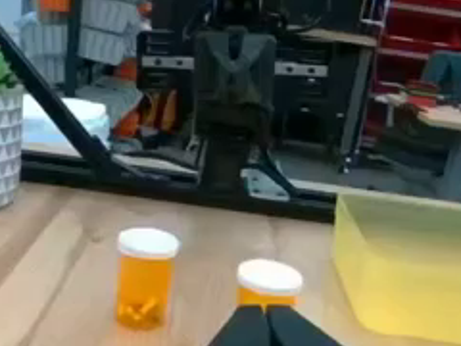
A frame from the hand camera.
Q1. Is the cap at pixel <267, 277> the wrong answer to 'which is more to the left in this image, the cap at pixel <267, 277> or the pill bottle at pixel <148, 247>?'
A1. yes

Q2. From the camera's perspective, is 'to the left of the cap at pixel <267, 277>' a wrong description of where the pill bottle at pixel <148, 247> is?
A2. no

